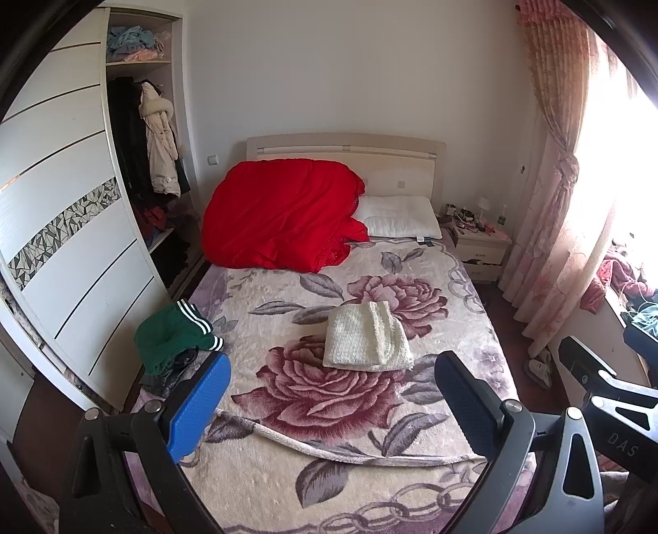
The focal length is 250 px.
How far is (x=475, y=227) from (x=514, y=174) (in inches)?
23.69

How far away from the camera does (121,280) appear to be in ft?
3.430

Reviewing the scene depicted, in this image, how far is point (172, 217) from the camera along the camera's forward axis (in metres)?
1.672

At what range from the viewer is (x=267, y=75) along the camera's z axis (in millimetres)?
1255

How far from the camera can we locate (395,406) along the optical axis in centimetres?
65.5

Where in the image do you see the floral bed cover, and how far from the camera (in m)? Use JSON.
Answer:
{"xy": [329, 471], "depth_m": 0.508}

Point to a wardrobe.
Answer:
(62, 213)

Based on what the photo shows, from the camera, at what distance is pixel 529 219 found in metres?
1.290

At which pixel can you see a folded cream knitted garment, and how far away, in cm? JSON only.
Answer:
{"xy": [367, 338], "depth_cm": 74.4}

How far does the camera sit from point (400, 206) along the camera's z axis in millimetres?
1505

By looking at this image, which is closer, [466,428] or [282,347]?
[466,428]

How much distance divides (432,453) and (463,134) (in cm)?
180.0

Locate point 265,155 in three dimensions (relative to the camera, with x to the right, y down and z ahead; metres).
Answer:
(-0.434, -0.830, 1.523)

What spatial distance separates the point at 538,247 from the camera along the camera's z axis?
1141 millimetres

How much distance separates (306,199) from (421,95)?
3.467 feet

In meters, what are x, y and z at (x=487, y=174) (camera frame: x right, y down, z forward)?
(1.154, -0.768, 1.494)

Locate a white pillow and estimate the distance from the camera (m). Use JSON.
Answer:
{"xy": [398, 215], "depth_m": 1.457}

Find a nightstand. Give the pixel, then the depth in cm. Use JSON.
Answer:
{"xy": [480, 246], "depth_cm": 152.4}

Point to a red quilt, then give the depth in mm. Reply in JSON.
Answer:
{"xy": [279, 215], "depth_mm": 1201}

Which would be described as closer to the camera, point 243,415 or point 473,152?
point 243,415

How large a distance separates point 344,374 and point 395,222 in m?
0.991

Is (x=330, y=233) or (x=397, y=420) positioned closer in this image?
(x=397, y=420)

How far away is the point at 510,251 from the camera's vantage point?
1570 millimetres
